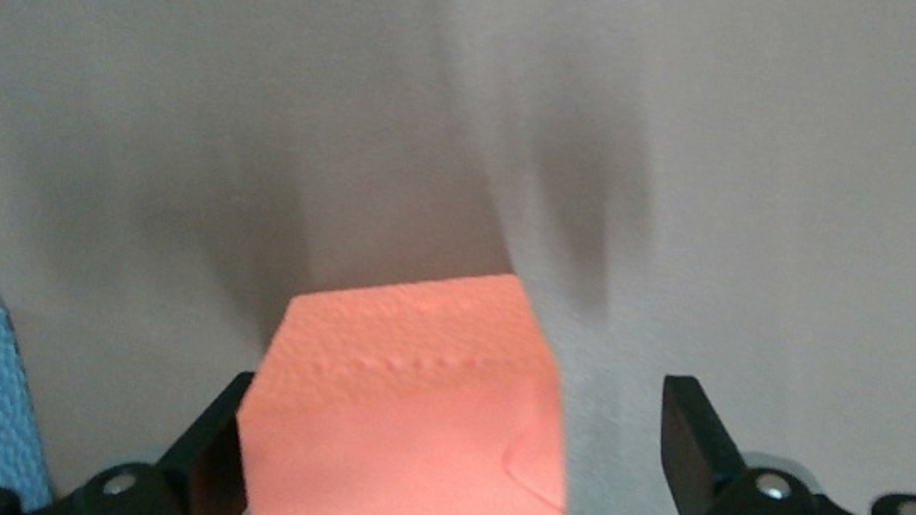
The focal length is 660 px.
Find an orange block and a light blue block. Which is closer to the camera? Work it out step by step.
Orange block: pixel (400, 415), depth: about 11.5 cm
Light blue block: pixel (0, 441), depth: about 15.8 cm
Comparison: 11.5 < 15.8
Closer to the camera: orange block
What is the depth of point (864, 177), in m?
0.19
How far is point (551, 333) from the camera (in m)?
0.18
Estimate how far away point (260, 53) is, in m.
0.16
